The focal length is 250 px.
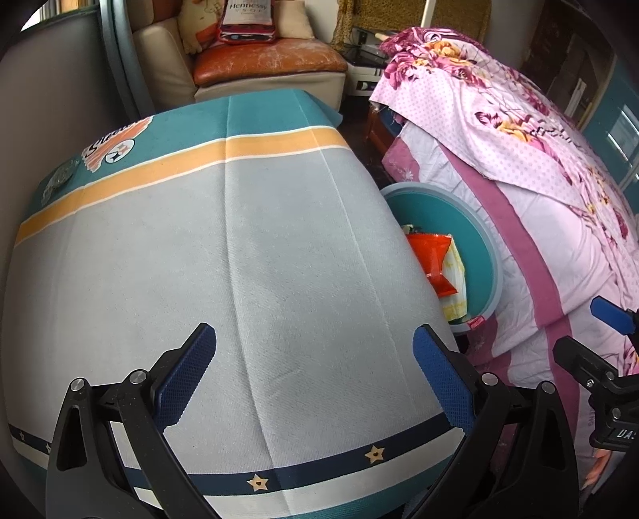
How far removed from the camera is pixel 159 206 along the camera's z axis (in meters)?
0.229

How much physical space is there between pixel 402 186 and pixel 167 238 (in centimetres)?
32.0

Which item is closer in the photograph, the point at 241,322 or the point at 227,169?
the point at 241,322

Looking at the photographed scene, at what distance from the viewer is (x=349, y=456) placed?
0.448ft

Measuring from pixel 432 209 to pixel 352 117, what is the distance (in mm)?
1091

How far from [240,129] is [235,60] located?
0.732 meters

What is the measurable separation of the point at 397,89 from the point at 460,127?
239mm

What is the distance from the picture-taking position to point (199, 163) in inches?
10.31

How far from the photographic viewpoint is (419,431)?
0.480 ft

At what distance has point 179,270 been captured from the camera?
0.197 m

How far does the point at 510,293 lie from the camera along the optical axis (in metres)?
0.368

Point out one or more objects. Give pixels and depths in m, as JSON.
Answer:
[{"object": "bin", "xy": [475, 223], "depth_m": 0.336}, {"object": "table", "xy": [239, 239], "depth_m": 0.215}, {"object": "orange wrapper", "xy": [431, 256], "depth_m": 0.313}]

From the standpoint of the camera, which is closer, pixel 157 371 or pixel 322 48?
pixel 157 371

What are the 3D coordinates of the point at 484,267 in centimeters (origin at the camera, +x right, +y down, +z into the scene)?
(27.6, 1.3, 32.5)

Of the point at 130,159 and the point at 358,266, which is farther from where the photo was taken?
the point at 130,159

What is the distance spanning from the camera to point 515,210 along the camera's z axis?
0.323 m

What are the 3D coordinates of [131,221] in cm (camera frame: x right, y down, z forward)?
(-20.3, -4.2, 21.8)

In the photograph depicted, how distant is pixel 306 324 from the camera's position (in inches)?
7.26
